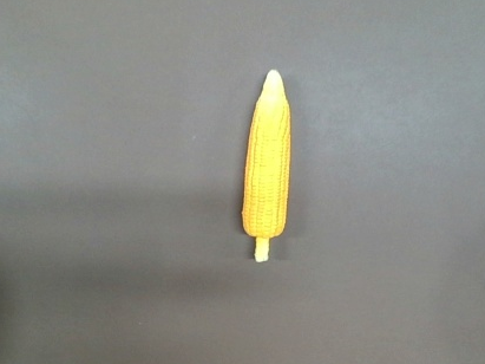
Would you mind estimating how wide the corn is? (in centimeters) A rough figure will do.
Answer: About 5 centimetres, judging by the image.
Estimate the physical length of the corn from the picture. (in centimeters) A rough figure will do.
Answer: Around 21 centimetres long.
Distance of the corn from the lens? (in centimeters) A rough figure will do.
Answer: That's 49 centimetres.
